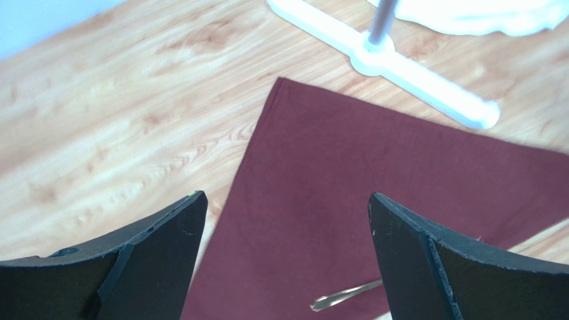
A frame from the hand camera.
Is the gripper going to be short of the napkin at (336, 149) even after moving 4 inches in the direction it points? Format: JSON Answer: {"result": true}
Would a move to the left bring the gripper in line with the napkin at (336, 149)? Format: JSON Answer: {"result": false}
